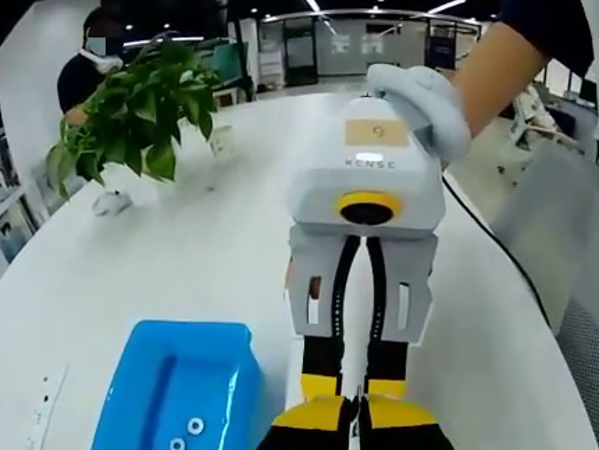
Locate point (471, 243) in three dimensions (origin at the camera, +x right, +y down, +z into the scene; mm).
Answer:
(225, 20, 336)

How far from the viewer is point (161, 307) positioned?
323 mm

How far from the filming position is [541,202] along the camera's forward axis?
278mm

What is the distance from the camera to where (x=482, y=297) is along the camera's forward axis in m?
0.260

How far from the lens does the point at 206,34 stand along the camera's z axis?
415.9 cm

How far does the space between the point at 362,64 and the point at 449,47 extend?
6.201 ft

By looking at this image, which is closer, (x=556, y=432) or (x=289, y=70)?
(x=556, y=432)

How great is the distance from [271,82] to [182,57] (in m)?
6.352

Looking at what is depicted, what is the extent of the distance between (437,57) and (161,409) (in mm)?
6410

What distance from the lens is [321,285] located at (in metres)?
0.163

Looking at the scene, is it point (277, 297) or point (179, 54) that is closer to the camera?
point (277, 297)

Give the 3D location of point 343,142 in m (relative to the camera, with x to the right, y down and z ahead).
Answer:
(0.017, -0.034, 0.114)

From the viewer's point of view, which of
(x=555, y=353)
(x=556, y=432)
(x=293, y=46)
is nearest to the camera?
(x=556, y=432)

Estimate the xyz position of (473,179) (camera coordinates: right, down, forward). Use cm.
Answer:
(140.6, -41.6, 209.2)

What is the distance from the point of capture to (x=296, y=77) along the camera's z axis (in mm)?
5993

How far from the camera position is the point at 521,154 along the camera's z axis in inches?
98.53

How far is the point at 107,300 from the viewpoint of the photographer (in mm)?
347

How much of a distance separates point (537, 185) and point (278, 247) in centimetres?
35.8

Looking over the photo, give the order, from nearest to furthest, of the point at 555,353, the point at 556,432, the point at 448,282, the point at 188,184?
the point at 556,432 < the point at 555,353 < the point at 448,282 < the point at 188,184

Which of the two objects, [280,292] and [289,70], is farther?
[289,70]

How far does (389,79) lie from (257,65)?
6879mm

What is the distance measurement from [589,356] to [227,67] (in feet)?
6.125

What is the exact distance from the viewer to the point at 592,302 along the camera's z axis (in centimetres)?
18.1
